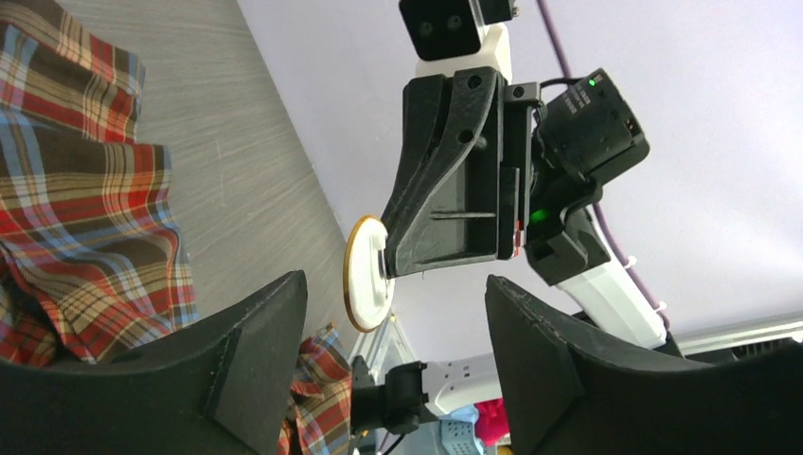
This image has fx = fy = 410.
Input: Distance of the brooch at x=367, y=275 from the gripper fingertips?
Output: Around 9 millimetres to the brooch at x=367, y=275.
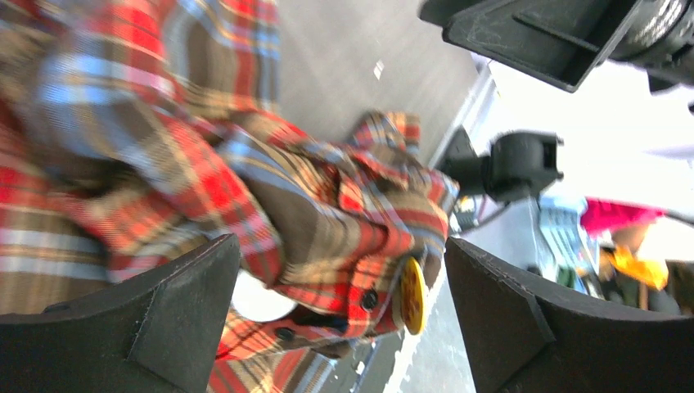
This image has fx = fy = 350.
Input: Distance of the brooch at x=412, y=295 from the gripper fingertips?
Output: Around 95 millimetres to the brooch at x=412, y=295.
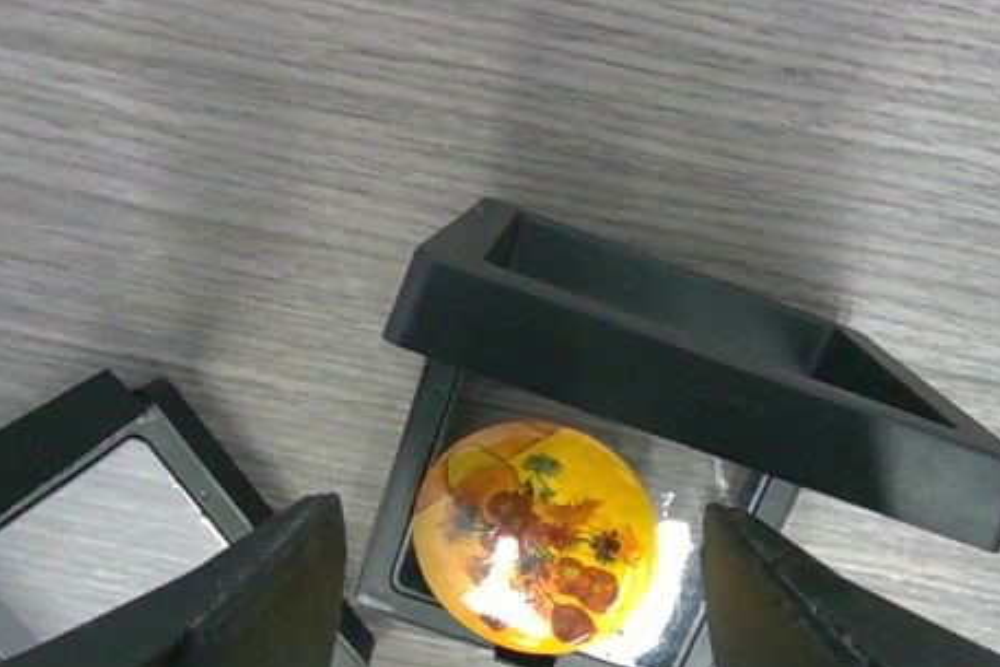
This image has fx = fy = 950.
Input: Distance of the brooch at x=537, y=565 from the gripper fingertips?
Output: Around 15 millimetres to the brooch at x=537, y=565.
